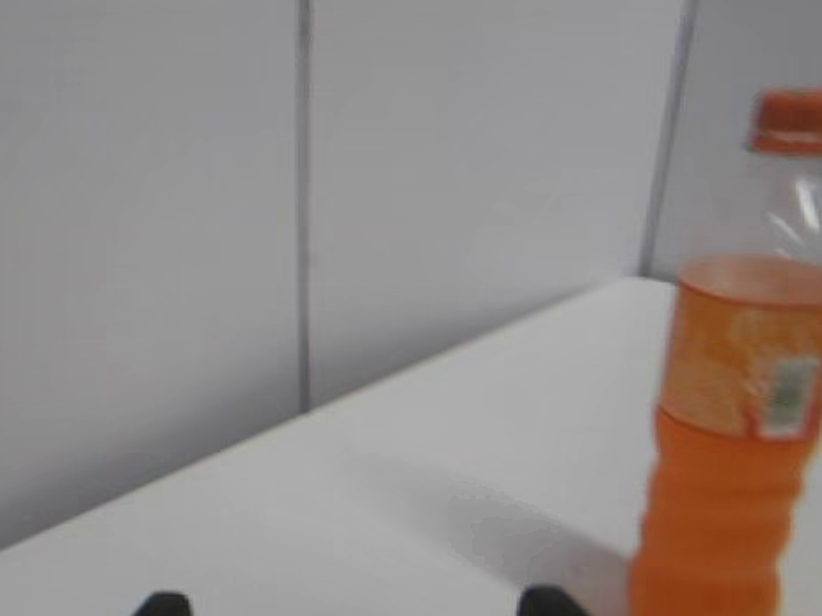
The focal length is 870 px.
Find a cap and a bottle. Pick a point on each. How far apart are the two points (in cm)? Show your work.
Cap: pixel (798, 121), depth: about 31.3 cm
Bottle: pixel (769, 286), depth: about 31.5 cm
Gap across the image: about 5.9 cm
Depth gap = 31.5 - 31.3 = 0.2 cm
Straight-line distance = sqrt(gap across the image^2 + depth gap^2) = sqrt(5.9^2 + 0.2^2) = 5.9 cm
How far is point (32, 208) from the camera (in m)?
0.446
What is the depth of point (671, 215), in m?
0.845
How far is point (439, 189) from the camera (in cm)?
67.7
